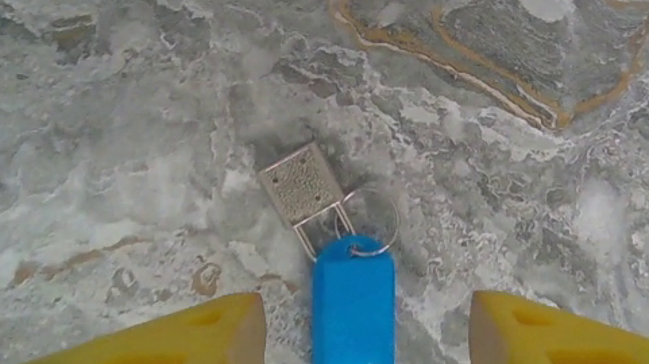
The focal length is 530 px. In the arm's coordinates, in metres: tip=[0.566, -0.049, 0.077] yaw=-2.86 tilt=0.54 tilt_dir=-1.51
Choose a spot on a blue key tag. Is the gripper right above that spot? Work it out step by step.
Blue key tag: pixel (352, 324)
Going straight down, the gripper lands at: (344, 271)
Offset right in the picture ≈ 0.002 m
Offset up in the picture ≈ -0.013 m
Picture right, in the arm's axes = (cos(yaw), sin(yaw)) = (cos(-2.86), sin(-2.86)) = (-0.961, -0.278)
Picture up, in the arm's axes = (-sin(yaw), cos(yaw)) = (0.278, -0.961)
Move = offset right * picture right + offset up * picture up = 0.002 * (-0.961, -0.278) + (-0.013) * (0.278, -0.961) = (-0.006, 0.012) m
Goal = tip + move = (0.566, -0.049) + (-0.006, 0.012) = (0.560, -0.037) m
Distance to move = sqrt((-0.006)^2 + 0.012^2) = 0.013 m
Lined up (within 0.02 m)? 0.013 < 0.02, so yes
